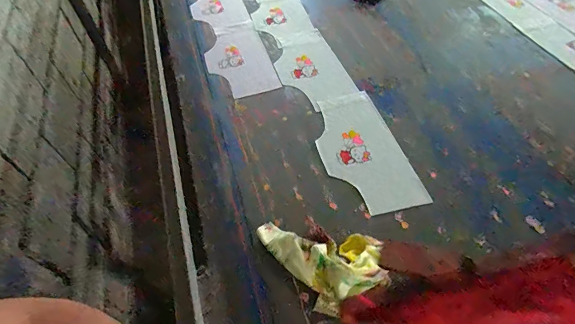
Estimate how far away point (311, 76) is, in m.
0.876
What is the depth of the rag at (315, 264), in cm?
56.2
